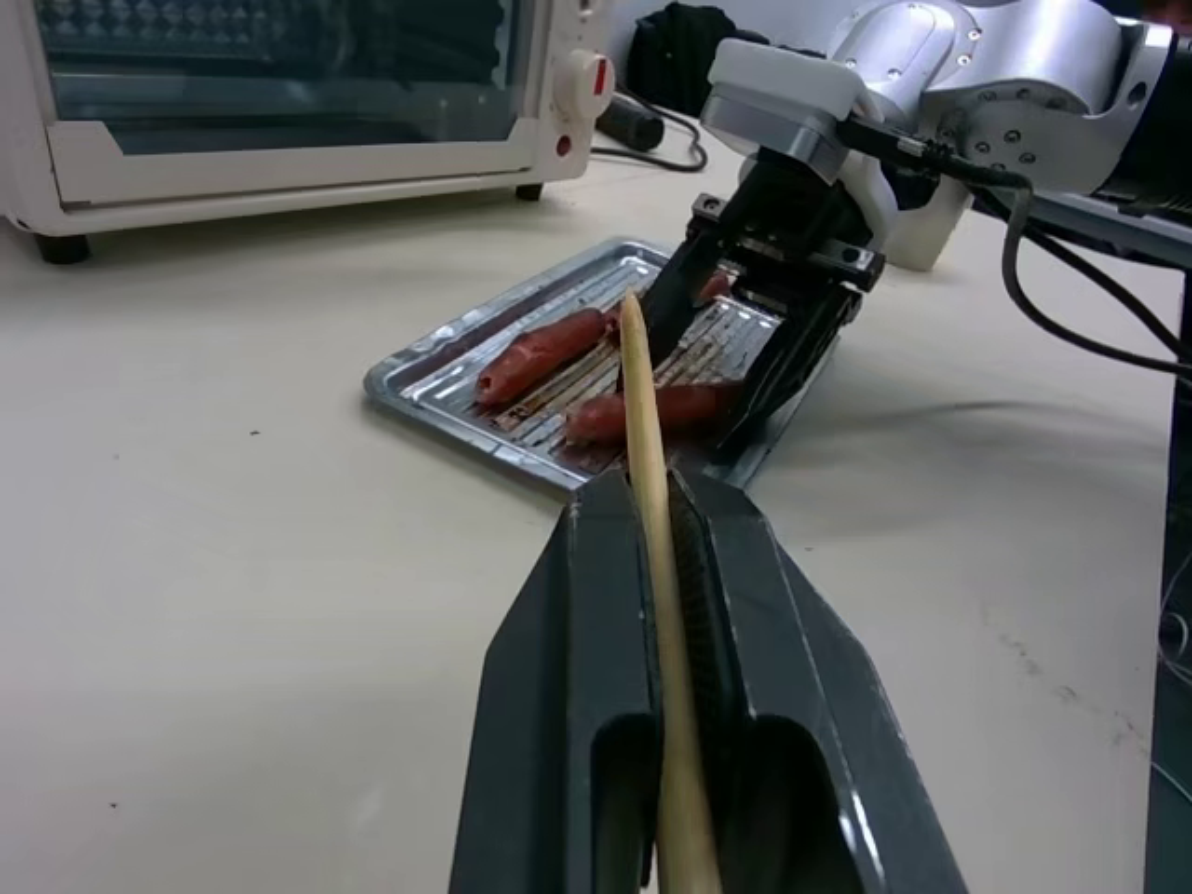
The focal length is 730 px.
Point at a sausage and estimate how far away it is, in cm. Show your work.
Location: (552, 345)
Edges: (524, 334), (550, 373)
Size in the image = √((550 - 524)² + (373 - 334)²) = 47 px
Physical size ≈ 1.8 cm
Distance = focal length × physical size / size in the image = 730 × 1.8 / 47 = 28.0 cm
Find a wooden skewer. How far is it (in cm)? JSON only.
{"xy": [680, 857], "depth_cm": 6.3}
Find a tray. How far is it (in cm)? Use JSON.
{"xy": [423, 382], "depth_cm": 27.2}
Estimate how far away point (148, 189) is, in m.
0.29
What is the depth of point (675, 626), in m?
0.07
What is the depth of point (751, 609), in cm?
6.7
